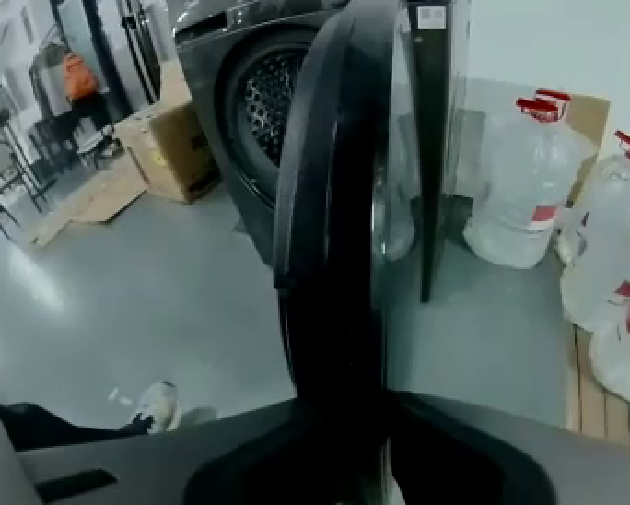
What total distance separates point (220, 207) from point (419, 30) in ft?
4.014

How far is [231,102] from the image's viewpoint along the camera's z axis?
0.588 meters

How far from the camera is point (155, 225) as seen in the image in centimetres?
140.7

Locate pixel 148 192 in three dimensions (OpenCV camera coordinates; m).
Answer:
(-1.075, -0.375, 1.709)

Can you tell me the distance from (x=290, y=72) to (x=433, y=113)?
294 mm

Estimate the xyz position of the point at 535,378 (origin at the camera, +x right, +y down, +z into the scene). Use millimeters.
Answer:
(531, 322, 515)

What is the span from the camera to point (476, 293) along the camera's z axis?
719mm

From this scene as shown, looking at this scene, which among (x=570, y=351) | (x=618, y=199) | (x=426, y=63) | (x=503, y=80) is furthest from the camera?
(x=503, y=80)

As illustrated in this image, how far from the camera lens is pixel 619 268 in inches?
17.55

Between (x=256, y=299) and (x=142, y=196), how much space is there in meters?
1.319

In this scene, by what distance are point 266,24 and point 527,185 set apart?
691 millimetres

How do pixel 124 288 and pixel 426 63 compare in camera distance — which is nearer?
pixel 426 63

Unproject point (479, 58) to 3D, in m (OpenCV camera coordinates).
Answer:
(0.586, -0.753, 0.805)

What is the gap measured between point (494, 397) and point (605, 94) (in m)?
1.149

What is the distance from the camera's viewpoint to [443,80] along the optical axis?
0.344 m

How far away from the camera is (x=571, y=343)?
1.892ft

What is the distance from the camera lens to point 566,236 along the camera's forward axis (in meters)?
0.741

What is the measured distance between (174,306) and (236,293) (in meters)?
0.247

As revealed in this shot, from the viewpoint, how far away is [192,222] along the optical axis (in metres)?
1.335

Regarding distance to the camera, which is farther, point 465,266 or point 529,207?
point 465,266

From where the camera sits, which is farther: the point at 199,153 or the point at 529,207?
the point at 199,153

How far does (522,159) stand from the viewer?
0.560m

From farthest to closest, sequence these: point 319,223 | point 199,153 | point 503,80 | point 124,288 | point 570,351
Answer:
point 199,153 → point 124,288 → point 503,80 → point 570,351 → point 319,223
